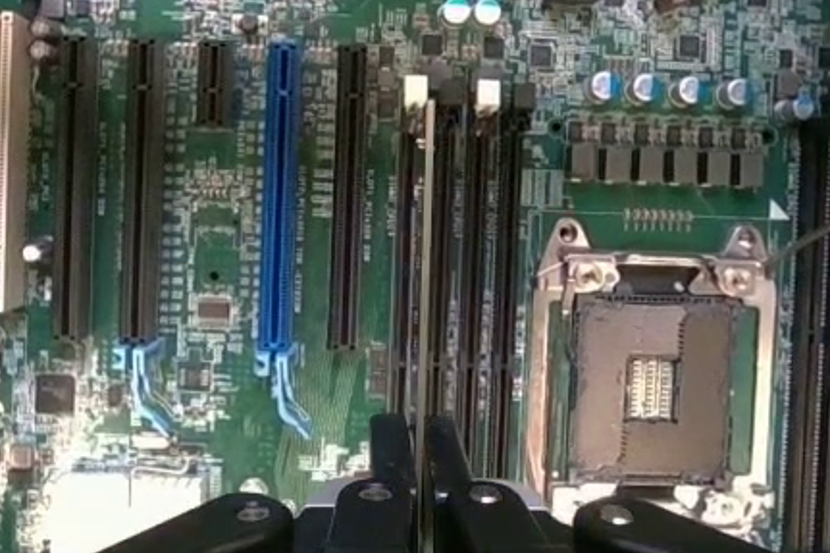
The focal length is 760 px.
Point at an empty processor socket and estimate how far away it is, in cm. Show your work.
Pixel: (646, 384)
Endpoints: (648, 484), (658, 296)
Size in the image = √((658 - 648)² + (484 - 296)²) = 188 px
Actual size ≈ 5.8 cm
Depth = focal length × actual size / size in the image = 760 × 5.8 / 188 = 23.4 cm
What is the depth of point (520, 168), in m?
0.227
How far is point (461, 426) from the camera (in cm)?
22.9
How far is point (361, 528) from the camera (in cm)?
9.9
